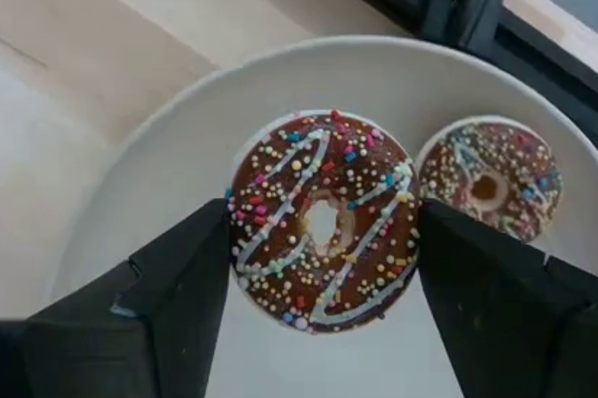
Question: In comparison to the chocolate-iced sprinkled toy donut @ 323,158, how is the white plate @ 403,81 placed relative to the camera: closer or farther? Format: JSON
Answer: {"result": "farther"}

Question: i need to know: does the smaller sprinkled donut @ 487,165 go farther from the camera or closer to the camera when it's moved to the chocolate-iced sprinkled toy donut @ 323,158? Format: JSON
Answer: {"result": "closer"}

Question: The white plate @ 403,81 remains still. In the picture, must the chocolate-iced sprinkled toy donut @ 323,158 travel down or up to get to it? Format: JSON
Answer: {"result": "up"}

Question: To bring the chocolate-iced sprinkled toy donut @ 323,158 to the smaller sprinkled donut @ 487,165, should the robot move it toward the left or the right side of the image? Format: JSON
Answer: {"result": "right"}

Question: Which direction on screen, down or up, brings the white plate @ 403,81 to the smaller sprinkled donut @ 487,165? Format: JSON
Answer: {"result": "down"}

